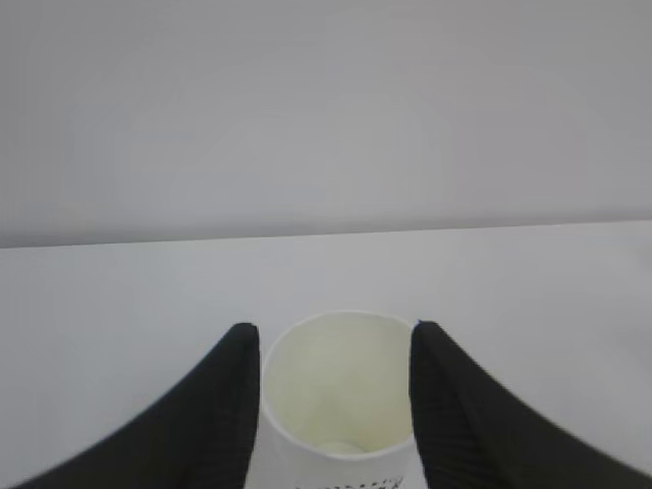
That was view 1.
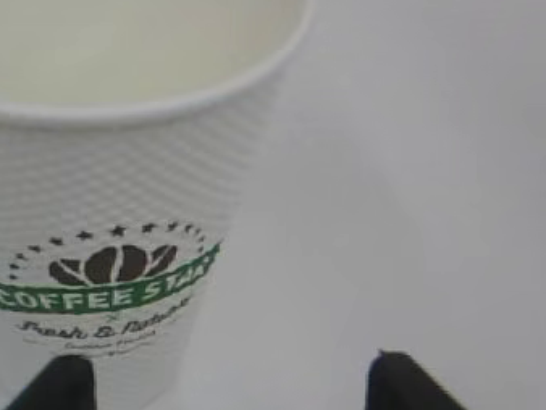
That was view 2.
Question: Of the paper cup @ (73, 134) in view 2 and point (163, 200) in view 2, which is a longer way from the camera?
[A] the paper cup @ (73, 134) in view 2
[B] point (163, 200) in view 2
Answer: B

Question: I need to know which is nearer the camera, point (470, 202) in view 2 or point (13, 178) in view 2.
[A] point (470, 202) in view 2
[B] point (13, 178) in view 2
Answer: B

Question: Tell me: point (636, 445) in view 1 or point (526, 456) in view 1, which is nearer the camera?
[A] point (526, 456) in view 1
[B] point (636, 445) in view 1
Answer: A

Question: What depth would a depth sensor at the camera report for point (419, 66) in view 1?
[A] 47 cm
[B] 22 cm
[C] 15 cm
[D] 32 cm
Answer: A

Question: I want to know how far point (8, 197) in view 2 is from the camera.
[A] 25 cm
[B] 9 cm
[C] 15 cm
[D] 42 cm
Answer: C

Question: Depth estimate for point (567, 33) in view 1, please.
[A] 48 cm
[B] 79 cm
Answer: A

